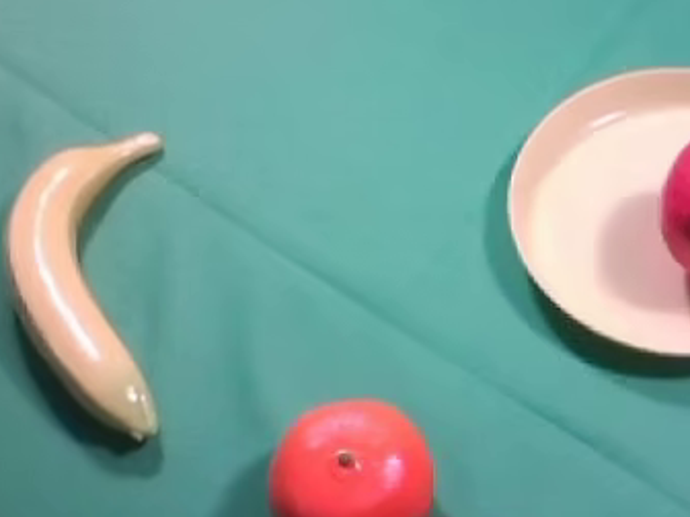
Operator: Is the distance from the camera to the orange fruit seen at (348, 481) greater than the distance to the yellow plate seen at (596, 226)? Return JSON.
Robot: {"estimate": false}
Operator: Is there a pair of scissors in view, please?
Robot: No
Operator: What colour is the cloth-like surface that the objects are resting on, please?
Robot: Teal green
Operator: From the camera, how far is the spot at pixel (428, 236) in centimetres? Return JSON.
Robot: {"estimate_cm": 54.1}
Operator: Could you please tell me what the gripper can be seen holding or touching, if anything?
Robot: Nothing that can be seen
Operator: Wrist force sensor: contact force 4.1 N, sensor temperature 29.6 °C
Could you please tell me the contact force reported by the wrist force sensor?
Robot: The wrist force sensor reports a contact force of 4.1 N.
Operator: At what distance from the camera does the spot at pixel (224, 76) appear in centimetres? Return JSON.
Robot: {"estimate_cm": 62.4}
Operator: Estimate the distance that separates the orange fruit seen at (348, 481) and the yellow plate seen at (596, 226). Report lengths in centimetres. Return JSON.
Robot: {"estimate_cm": 20.7}
